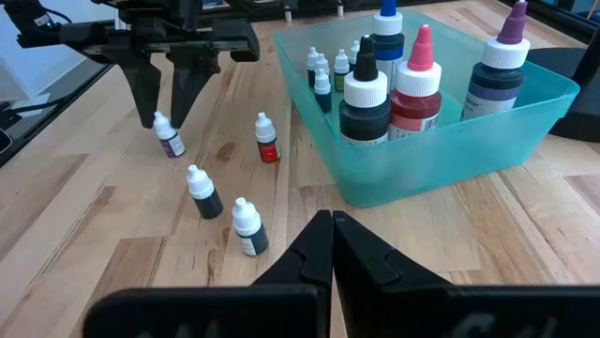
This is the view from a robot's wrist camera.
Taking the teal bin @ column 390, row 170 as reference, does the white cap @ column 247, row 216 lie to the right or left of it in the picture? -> left
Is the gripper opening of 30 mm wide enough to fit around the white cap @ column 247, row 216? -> yes
